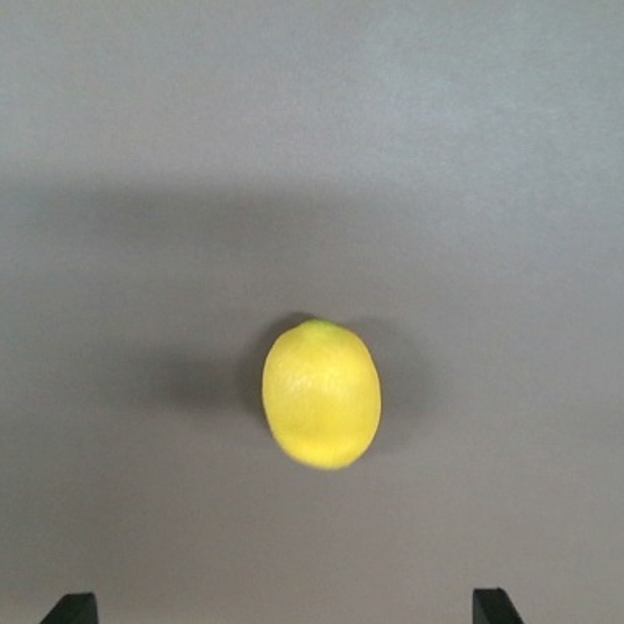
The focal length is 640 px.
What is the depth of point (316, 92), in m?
0.32
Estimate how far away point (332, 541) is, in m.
0.38
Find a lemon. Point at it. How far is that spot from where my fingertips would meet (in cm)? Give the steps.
Where the fingertips would meet: at (287, 598), depth ~ 16.4 cm
Lemon: at (319, 371), depth ~ 31.5 cm
Forward = object depth - fingertip depth = 31.5 - 16.4 = 15.1 cm
Right of the fingertips ~ 0.6 cm
Down from the fingertips ~ -5.7 cm
Total distance = sqrt(forward**2 + right**2 + down**2) = sqrt(15.1**2 + 0.6**2 + (-5.7)**2) = 16.2 cm
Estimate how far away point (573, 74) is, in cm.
30.9
